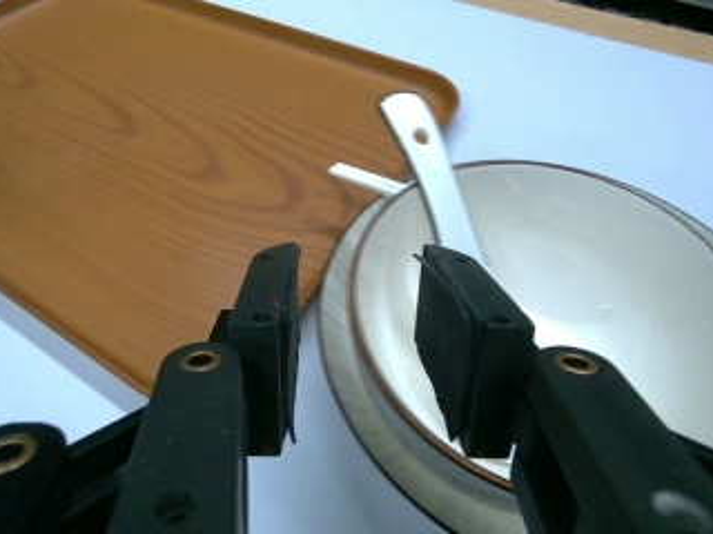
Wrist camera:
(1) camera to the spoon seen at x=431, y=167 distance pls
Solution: It's roughly 6.6 inches from the lens.
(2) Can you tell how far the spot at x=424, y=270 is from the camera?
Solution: About 3.9 inches from the camera.
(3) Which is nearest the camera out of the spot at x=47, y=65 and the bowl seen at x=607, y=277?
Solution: Going with the bowl seen at x=607, y=277.
